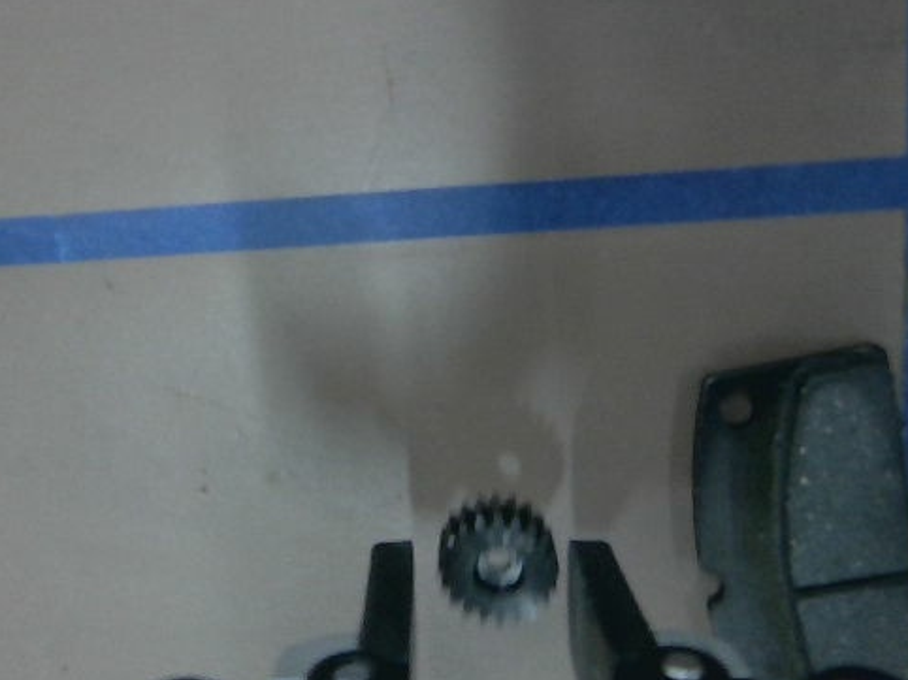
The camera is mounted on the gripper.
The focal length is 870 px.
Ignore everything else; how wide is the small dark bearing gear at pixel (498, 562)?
That'd be about 2.4 centimeters.
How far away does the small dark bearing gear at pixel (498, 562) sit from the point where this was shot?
Roughly 17.9 centimeters from the viewpoint.
